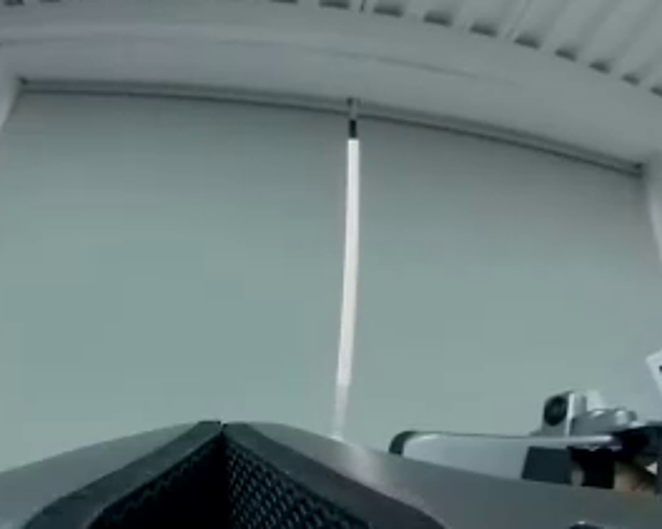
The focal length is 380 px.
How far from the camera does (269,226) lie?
4.546ft

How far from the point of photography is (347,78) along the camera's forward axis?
5.196 feet

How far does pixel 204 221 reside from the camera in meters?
1.337

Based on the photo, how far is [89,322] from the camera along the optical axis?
1.119 metres

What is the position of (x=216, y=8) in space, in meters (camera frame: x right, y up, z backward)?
(-0.434, 1.113, -1.382)

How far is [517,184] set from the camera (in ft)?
5.658

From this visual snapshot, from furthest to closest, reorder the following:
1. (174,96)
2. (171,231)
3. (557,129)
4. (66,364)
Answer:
(557,129), (174,96), (171,231), (66,364)

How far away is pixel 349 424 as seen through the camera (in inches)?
47.95

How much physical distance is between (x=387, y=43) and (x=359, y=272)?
0.946m

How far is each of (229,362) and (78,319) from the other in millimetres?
555

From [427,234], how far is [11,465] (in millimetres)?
1732

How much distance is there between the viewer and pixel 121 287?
1.187 meters

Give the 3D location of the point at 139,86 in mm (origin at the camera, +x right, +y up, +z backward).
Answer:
(-850, 838, -1482)

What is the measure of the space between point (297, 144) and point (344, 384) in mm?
957

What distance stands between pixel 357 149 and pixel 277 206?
450mm

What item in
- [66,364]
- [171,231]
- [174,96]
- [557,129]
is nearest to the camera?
[66,364]

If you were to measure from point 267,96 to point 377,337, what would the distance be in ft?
3.646

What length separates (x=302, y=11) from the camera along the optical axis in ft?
4.783

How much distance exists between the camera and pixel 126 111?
4.720 feet

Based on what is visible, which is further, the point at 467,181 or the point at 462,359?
the point at 467,181

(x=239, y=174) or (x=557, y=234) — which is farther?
(x=557, y=234)

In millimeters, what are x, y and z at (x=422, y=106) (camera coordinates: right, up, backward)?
(444, 714, -1717)
